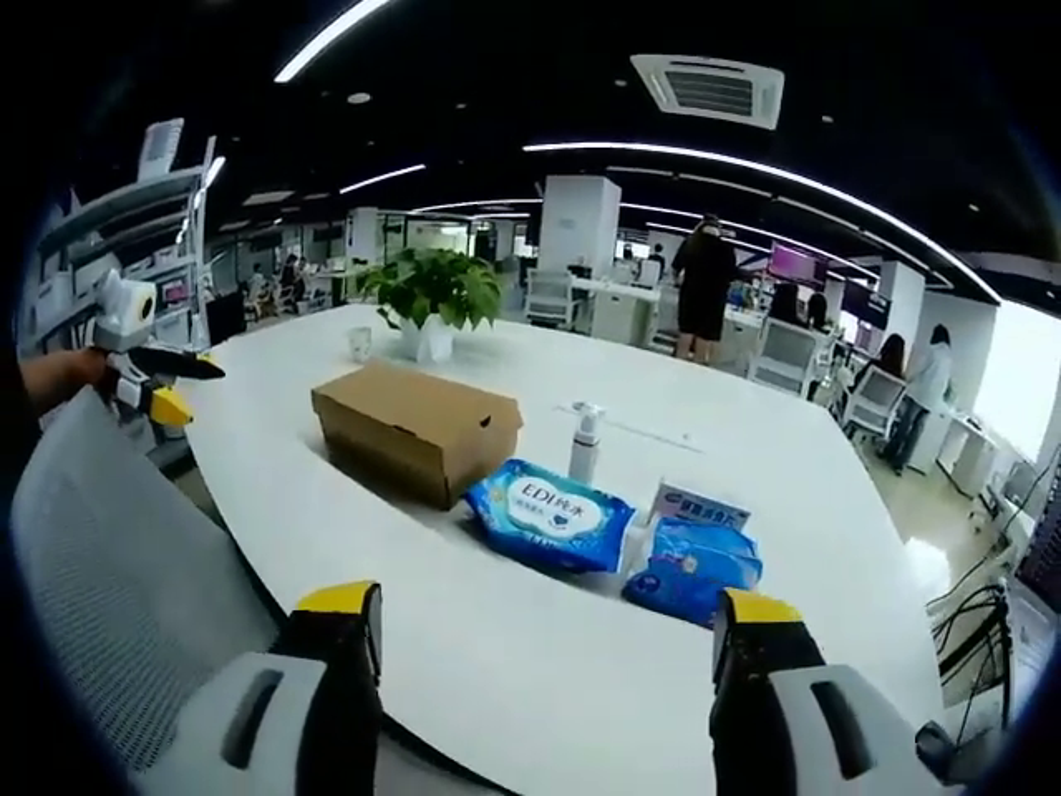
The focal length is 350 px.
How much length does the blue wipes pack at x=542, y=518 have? Approximately 0.171 m
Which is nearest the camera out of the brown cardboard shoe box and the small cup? The brown cardboard shoe box
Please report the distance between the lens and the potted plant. Approximately 0.766 m
